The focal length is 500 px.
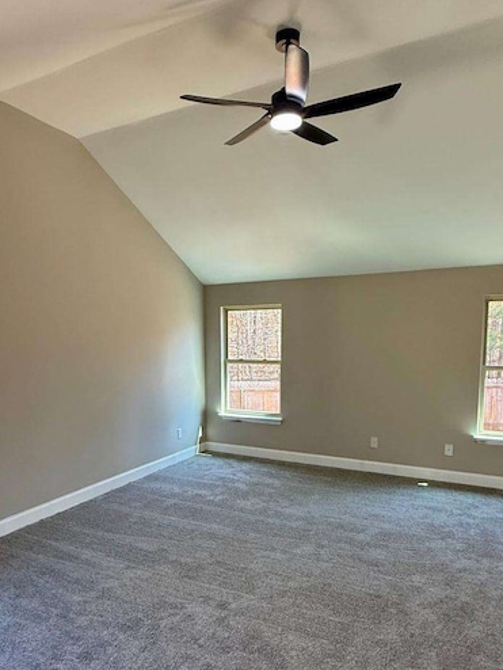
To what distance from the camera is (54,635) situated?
2354mm

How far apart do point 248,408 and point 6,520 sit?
11.2 feet

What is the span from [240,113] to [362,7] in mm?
1277

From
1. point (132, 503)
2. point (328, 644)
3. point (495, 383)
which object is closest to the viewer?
point (328, 644)

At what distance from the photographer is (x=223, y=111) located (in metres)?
3.73

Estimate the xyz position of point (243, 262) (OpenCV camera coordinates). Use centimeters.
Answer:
(-12, -80, 588)

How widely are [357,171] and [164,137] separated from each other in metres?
1.57

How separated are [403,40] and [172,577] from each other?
336 cm

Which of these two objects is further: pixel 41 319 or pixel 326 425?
pixel 326 425

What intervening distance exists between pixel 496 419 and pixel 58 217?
181 inches

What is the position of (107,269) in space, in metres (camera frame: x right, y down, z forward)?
(-1.41, -0.61, 4.82)

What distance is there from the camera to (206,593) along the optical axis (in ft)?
9.27

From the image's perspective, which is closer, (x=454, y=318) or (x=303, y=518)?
(x=303, y=518)

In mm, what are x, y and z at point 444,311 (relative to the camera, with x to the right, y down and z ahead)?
(1946, -206, 5316)

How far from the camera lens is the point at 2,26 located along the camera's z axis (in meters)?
1.93

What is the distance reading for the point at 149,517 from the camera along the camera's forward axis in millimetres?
4039

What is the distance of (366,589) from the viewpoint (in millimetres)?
2927

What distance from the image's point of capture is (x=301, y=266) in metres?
5.77

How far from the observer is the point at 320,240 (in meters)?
5.24

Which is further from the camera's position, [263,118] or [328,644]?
[263,118]

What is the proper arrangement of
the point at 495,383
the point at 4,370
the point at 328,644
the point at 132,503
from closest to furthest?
the point at 328,644 → the point at 4,370 → the point at 132,503 → the point at 495,383

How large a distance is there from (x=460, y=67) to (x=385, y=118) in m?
0.57

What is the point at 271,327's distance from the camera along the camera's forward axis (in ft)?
20.5
